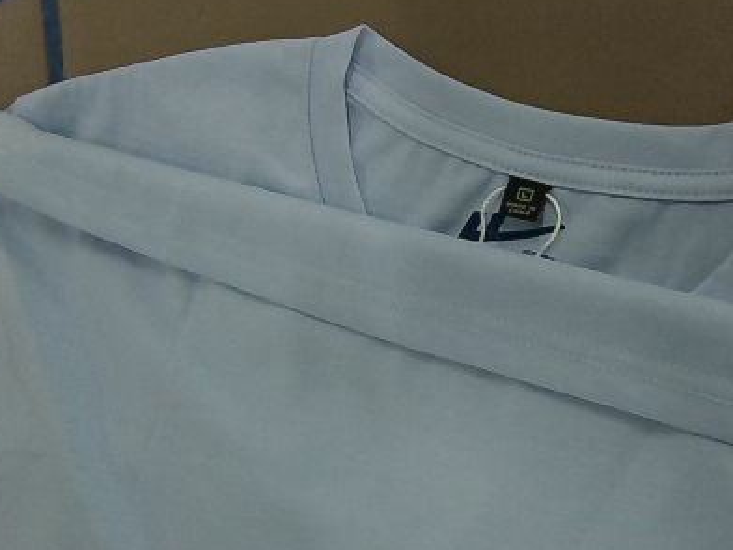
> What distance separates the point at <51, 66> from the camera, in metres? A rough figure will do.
I'd say 0.40 m.
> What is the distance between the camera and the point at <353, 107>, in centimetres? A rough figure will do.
Its depth is about 33 cm.
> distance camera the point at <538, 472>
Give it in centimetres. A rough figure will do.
29 cm.
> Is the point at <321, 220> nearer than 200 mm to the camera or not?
no
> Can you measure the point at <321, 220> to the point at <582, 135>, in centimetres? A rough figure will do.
Just about 10 cm.
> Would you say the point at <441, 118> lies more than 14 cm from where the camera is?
yes
